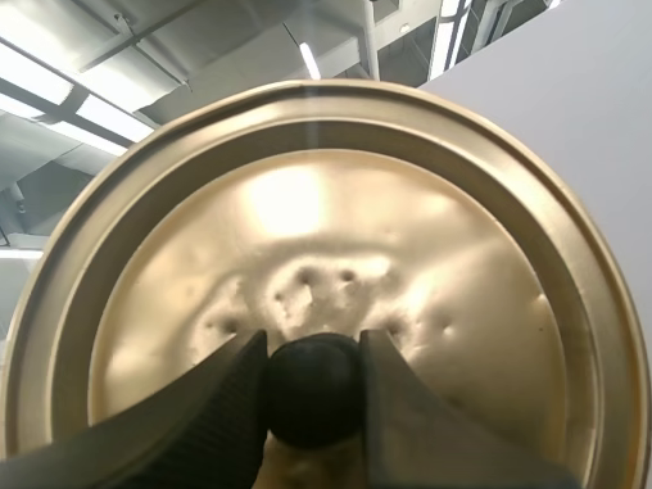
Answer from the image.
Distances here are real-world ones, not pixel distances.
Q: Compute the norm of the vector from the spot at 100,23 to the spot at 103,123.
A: roughly 101 cm
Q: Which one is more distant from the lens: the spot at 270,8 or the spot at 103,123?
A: The spot at 270,8 is further away.
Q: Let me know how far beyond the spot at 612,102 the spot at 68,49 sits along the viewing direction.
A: About 157 cm further away.
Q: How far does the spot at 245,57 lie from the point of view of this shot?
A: It's 257 cm away.
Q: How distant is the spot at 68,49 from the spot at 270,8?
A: About 85 cm.
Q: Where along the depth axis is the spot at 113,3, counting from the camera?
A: The spot at 113,3 sits about 194 cm away.
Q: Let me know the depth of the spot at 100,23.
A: 201 cm.
